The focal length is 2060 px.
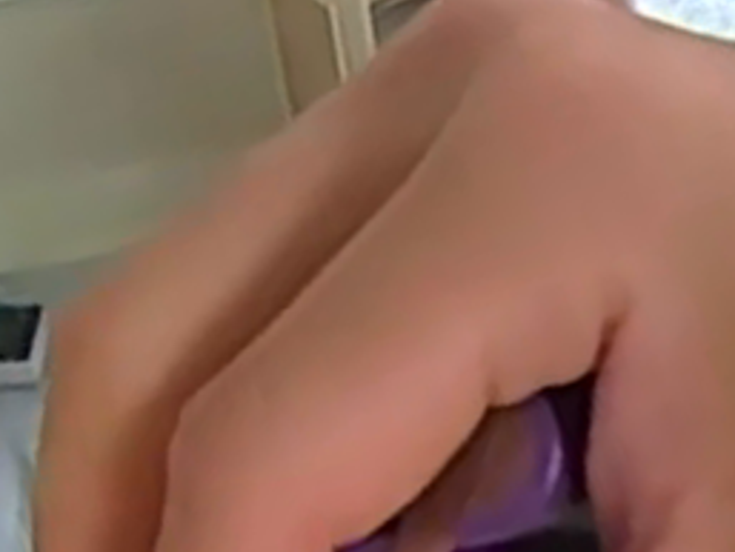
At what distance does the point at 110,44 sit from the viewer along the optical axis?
0.27 m

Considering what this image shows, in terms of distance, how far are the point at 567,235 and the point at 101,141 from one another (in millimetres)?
119

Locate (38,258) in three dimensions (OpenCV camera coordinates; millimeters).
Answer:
(-44, -2, 276)

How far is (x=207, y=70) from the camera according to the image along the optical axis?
274 mm

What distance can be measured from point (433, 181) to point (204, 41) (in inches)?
4.01

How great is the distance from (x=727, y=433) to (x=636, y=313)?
0.01 m

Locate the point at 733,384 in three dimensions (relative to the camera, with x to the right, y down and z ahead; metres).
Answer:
(0.030, 0.009, 0.176)

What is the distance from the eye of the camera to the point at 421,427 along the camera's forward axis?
172 mm

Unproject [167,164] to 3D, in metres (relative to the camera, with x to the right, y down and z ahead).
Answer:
(-0.027, -0.015, 0.277)

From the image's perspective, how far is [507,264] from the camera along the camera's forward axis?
170 mm

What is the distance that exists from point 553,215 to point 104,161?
0.12m

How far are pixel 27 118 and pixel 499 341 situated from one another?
12.1cm

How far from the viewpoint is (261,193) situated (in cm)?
18.7

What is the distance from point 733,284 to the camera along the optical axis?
172mm

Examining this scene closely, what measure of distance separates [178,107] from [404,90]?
0.09 meters

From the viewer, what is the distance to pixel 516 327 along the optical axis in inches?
6.71

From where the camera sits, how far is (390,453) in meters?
0.17

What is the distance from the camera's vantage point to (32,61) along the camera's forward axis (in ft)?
0.89
